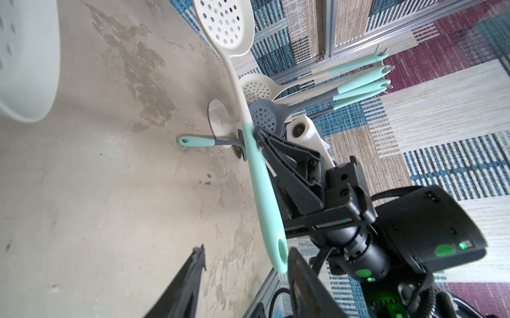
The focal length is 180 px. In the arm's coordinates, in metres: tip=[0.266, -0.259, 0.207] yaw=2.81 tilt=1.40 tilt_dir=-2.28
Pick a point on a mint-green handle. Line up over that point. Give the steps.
Mint-green handle: at (367, 60)
Spot straight below the gripper: (50, 277)
Gap right in the picture ~ 0.157 m
Gap up in the picture ~ 0.341 m
Picture right, in the arm's axes = (cos(yaw), sin(yaw)) = (cos(2.81), sin(2.81)) = (-0.946, 0.326)
Picture up, in the arm's axes = (-sin(yaw), cos(yaw)) = (-0.326, -0.946)
Move = gap right * picture right + gap up * picture up = 0.157 * (-0.946, 0.326) + 0.341 * (-0.326, -0.946) = (-0.260, -0.271) m
New position = tip + move = (0.266, -0.259) + (-0.260, -0.271) = (0.006, -0.530) m
Distance to move = sqrt((-0.260)**2 + (-0.271)**2) = 0.376 m
Already lined up (within 0.02 m)? 0.376 >= 0.02, so no
